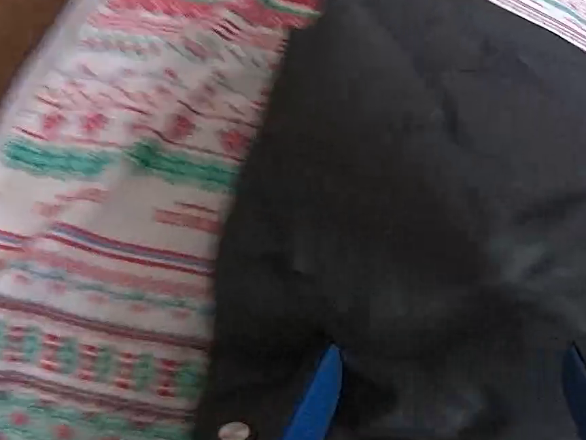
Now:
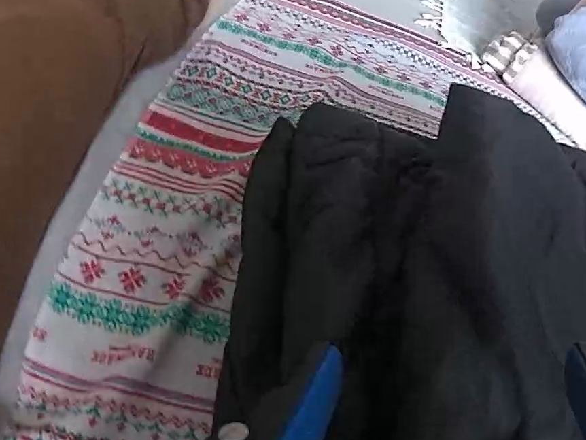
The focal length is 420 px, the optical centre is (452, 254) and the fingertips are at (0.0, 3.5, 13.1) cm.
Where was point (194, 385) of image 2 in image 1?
[148, 233]
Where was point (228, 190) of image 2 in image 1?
[214, 27]
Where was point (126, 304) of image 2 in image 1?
[84, 150]
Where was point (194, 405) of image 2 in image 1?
[145, 258]
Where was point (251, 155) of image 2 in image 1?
out of view
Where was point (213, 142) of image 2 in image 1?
out of view
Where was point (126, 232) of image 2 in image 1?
[95, 79]
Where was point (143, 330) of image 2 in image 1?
[99, 174]
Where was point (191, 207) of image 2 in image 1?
[170, 46]
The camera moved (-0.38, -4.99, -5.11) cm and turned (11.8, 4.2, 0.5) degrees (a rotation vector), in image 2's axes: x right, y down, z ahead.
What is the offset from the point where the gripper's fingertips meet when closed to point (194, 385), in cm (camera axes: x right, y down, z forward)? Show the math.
Same point in image 1: (148, 233)
Lens distortion: significant, but it mostly cancels in the depth
Corrected for the turn = (148, 233) rotated by (-11.8, -4.2, -0.5) degrees = (94, 324)
Shift in x = 94 − 194 = -100 px
Pixels from centre = 94 − 452 = -358 px
Depth = (focal length × move right − pixels from centre × move ahead) ÷ shift = (420 × (-0.38) − (-358) × (-5.11)) ÷ (-100) = (-159.6 − 1829.38) ÷ (-100) = -1988.98 ÷ (-100) = 19.9 cm
Right of the camera ≈ -14.8 cm
Down from the camera ≈ 7.5 cm
Offset = (right, down, depth) − fingertips = (-14.8, 7.5, 19.9) − (0.0, 3.5, 13.1) = (-14.8, 4.0, 6.8) cm
Between the fingers? no
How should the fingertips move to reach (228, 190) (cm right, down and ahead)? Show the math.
Same point in image 1: (214, 27)
Lens distortion: too large to triangulate
Depth by eye ≈ 26.2 cm
Right of the camera ≈ -15.7 cm
Down from the camera ≈ -4.5 cm
Offset = (right, down, depth) − fingertips = (-15.7, -4.5, 26.2) − (0.0, 3.5, 13.1) = (-15.7, -8.0, 13.1) cm
Between the fingers? no
